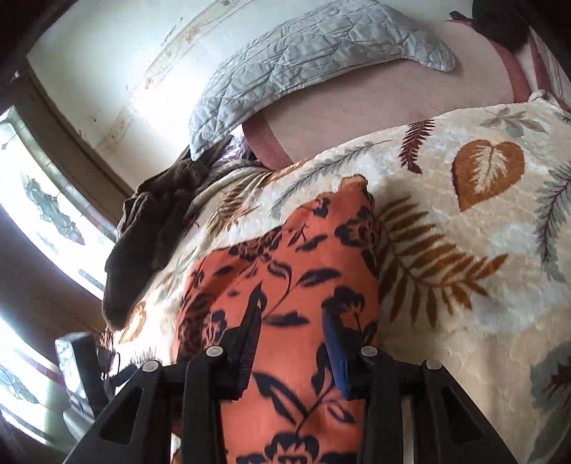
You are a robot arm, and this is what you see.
- distance camera to point 352,94: 34.6 cm
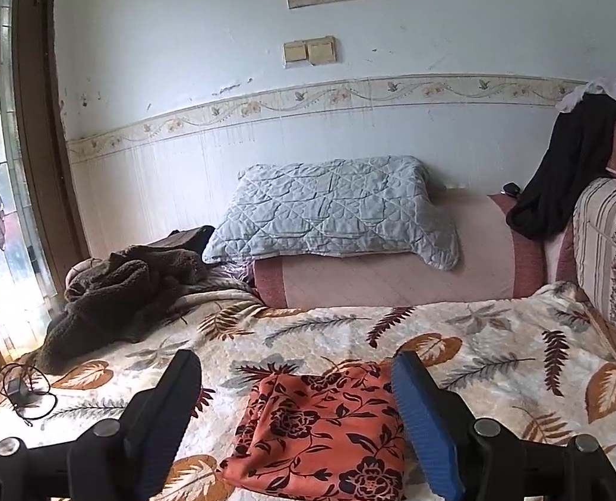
- distance camera to point 146,214: 135.4 cm
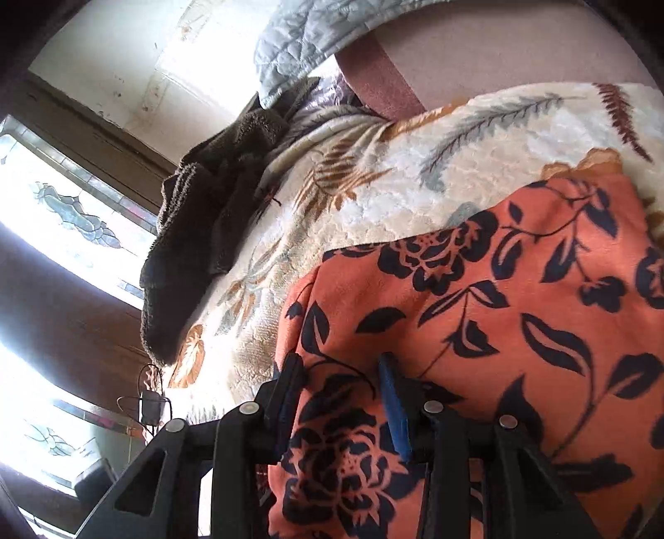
- distance camera to point 217,304: 36.8 cm
